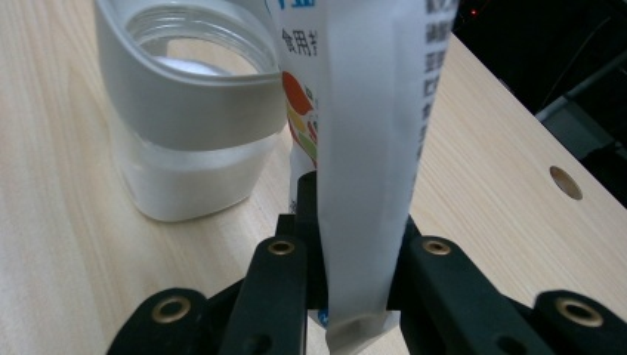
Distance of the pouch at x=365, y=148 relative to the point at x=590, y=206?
Roughly 0.472 metres.
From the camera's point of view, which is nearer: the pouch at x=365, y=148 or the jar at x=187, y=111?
The pouch.
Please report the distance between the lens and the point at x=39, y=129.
Roughly 0.174 metres.
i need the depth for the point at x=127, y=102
Roughly 0.107 metres.
